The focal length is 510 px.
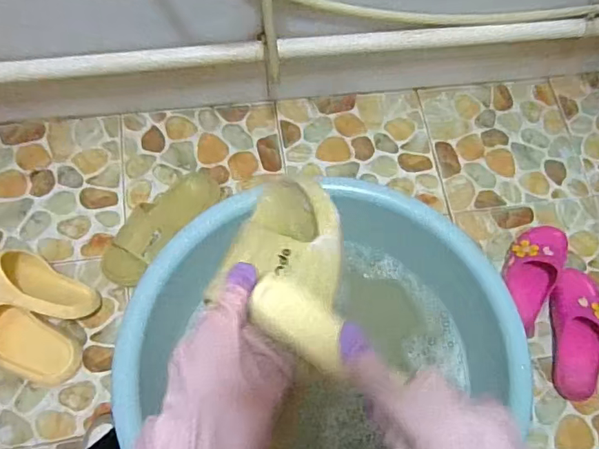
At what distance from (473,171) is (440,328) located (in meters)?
0.476

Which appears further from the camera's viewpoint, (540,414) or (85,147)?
(85,147)

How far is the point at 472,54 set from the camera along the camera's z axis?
113.4cm

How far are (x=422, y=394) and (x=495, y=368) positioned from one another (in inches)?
10.75

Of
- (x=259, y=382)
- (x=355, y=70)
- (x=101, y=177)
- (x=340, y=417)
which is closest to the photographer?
(x=259, y=382)

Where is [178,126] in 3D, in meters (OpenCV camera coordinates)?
(-0.234, -0.190, 1.063)

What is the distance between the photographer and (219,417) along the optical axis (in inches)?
12.31

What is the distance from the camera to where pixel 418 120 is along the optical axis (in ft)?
3.510

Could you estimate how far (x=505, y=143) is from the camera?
3.413ft

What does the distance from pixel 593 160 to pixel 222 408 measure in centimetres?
100.0

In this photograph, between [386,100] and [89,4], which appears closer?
[89,4]

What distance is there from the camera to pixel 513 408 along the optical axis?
1.690 ft

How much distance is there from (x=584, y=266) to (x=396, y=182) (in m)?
0.391

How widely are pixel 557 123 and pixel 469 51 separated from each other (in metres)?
0.250

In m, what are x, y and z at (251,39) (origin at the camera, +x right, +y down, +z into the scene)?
(-0.077, -0.312, 0.924)

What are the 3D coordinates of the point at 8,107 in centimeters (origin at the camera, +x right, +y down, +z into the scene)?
(-54.1, -21.3, 103.7)

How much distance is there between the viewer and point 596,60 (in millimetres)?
1068

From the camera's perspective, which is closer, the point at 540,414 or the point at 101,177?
the point at 540,414

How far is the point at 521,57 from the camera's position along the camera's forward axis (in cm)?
111.2

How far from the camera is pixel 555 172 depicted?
3.325ft

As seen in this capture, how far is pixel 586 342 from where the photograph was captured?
810 millimetres

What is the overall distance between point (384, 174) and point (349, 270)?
36.6 cm

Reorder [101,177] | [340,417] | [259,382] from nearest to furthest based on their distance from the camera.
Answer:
[259,382] → [340,417] → [101,177]
